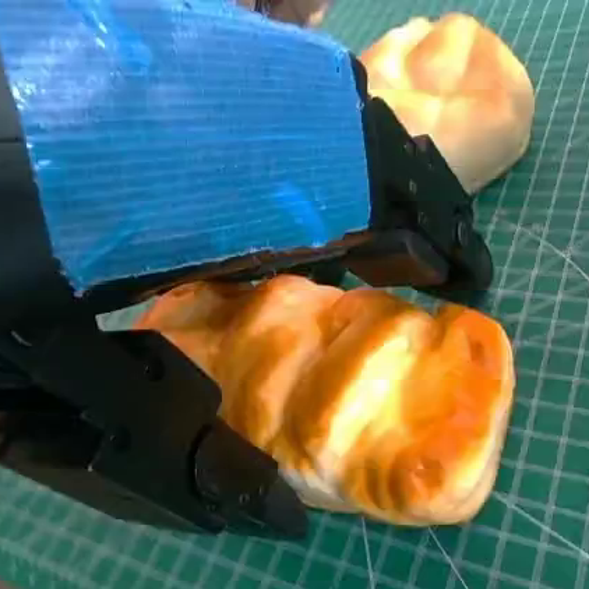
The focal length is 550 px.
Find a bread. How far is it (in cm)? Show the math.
Location: (454, 84)
Edge pixels: (397, 28), (522, 154)
Span in the image = √((522 - 397)² + (154 - 28)²) = 177 px
Actual span ≈ 6.6 cm
Depth = focal length · actual span / span in the image = 550 · 6.6 / 177 = 20.5 cm
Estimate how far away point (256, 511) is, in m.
0.097
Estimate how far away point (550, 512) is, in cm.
13.7
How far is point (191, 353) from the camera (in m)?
0.135
